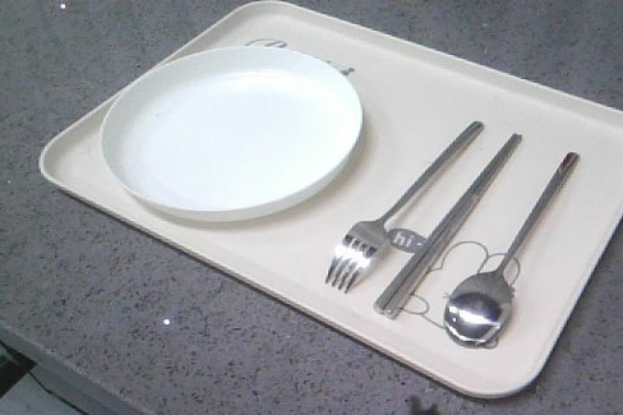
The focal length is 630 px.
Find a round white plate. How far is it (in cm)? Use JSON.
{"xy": [232, 133], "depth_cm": 47.2}
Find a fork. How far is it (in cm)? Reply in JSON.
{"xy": [355, 254], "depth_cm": 39.1}
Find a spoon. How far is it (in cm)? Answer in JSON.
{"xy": [479, 305], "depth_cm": 36.8}
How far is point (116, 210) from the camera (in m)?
0.421
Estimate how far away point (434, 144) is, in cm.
46.6
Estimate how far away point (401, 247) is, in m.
0.408
